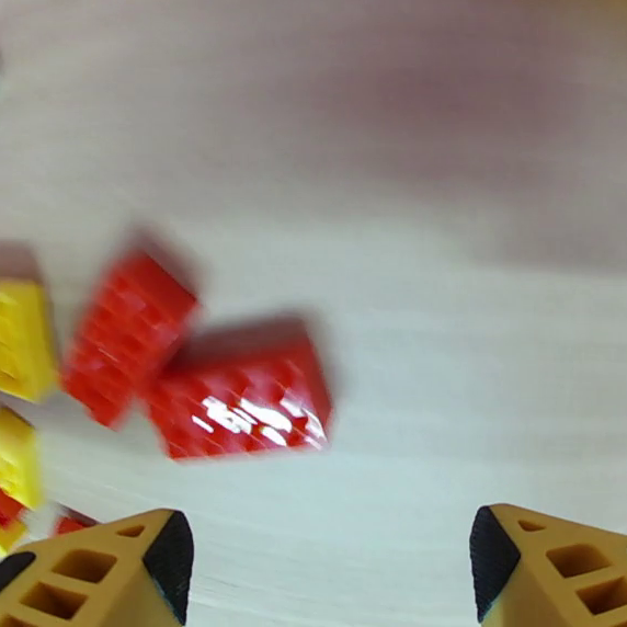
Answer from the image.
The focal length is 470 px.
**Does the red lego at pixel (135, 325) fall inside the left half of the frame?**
Yes

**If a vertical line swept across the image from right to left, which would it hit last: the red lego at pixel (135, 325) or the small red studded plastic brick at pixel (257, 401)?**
The red lego

